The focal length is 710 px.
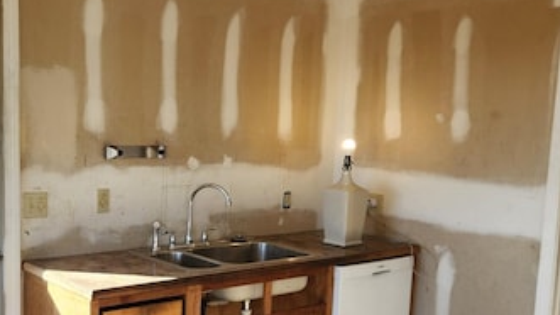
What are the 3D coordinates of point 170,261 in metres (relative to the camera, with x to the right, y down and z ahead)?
(-0.50, 0.47, 3.17)

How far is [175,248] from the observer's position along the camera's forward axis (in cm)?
332

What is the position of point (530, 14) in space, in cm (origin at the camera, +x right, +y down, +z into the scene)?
(112, -64, 346)

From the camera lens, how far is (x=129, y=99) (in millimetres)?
3210

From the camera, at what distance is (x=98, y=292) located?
2.49 metres

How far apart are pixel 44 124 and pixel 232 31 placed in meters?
1.13

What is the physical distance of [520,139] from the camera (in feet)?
11.4

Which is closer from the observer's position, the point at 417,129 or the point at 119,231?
the point at 119,231

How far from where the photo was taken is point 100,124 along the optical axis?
312 centimetres

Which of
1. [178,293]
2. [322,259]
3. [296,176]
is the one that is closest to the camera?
[178,293]

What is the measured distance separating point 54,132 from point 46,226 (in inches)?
16.0

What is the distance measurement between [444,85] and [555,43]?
56cm

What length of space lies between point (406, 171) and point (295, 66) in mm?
823

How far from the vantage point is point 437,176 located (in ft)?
12.4

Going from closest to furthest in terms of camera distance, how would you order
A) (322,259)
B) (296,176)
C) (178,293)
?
1. (178,293)
2. (322,259)
3. (296,176)

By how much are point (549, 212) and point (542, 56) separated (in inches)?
27.6

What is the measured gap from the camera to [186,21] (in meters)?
3.41

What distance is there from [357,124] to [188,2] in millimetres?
1244

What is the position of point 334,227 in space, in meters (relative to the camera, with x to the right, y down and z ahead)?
(0.27, 0.36, 3.69)

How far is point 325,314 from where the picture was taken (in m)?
3.39

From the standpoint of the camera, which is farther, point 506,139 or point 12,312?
point 506,139

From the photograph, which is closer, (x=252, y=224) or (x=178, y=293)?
(x=178, y=293)

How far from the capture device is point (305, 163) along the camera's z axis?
4050mm
